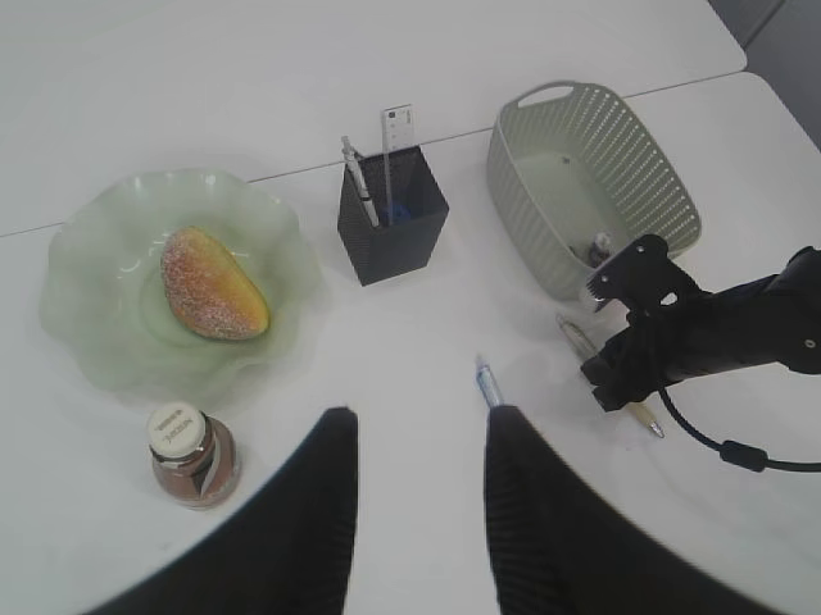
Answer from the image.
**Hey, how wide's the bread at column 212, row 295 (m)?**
0.065 m.

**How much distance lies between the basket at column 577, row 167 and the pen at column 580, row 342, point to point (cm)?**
22.5 cm.

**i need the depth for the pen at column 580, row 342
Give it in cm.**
63.7 cm.

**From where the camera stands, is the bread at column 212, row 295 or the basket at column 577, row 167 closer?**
The bread.

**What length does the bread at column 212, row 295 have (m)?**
0.109 m.

